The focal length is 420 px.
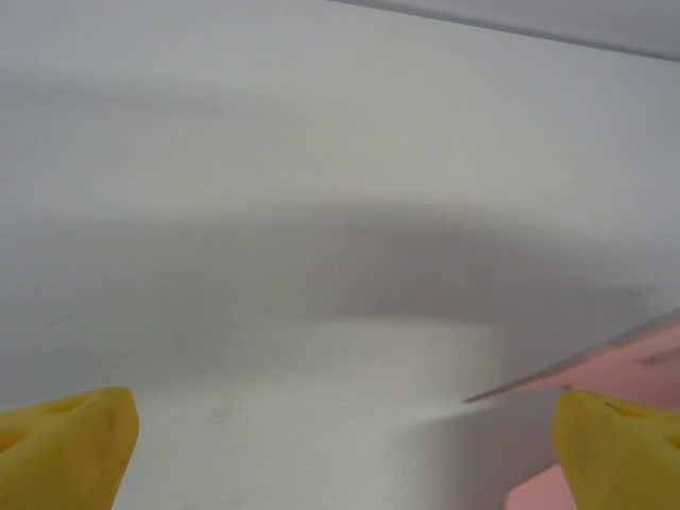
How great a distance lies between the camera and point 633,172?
425 mm

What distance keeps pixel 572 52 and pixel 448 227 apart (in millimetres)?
348

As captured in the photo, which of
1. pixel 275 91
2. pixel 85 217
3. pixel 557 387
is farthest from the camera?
pixel 275 91

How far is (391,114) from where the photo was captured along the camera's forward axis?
0.364 metres

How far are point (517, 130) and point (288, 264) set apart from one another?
0.909 feet

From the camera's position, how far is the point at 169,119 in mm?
298

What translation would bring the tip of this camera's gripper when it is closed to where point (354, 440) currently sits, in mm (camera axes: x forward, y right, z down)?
(140, 8, 70)

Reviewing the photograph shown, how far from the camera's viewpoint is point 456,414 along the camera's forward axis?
257 millimetres

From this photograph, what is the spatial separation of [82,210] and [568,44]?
1.847 feet

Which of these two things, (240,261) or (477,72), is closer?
(240,261)

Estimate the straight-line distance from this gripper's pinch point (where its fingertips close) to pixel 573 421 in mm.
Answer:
48

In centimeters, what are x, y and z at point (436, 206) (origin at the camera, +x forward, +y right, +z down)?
(33.0, 7.9, -3.8)

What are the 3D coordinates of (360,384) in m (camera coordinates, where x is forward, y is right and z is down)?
(0.249, 0.014, 0.077)

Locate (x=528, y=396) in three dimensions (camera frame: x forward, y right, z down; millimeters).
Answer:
(276, 128, 94)

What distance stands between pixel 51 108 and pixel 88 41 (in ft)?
0.233

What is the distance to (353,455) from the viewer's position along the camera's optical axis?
230mm

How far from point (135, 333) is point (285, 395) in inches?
3.54

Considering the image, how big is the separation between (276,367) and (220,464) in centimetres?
5.7

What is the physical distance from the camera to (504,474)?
248 millimetres

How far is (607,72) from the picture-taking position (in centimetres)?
50.1

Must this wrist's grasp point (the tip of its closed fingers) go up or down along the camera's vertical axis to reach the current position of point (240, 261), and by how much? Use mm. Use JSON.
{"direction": "up", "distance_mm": 30}

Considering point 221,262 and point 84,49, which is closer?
point 221,262

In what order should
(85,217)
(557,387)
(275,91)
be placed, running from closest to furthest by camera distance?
(85,217) < (557,387) < (275,91)

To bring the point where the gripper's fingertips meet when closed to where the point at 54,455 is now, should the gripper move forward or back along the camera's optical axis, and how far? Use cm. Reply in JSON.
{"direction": "back", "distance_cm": 2.3}

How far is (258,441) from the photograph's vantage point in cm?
22.0

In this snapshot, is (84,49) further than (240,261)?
Yes

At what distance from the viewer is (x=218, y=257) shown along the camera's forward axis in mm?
261
